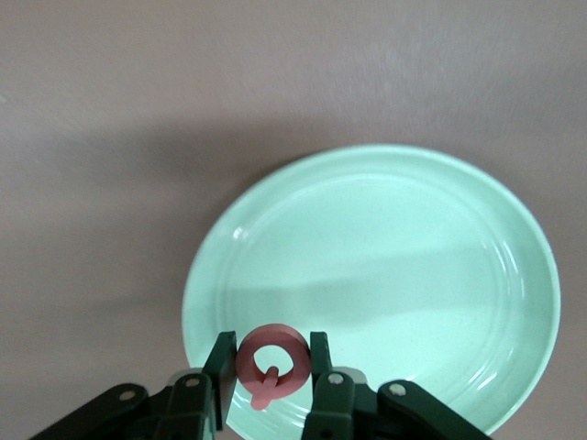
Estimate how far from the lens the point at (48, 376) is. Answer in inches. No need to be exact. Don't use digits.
nine inches
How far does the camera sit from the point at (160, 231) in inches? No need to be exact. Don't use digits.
eight inches
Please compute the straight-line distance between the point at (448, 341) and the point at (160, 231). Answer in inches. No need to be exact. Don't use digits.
seven inches
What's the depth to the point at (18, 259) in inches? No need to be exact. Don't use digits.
eight inches
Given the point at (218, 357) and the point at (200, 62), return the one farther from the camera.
the point at (200, 62)
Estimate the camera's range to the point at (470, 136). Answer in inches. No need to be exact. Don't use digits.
seven inches
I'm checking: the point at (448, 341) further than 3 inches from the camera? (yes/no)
yes
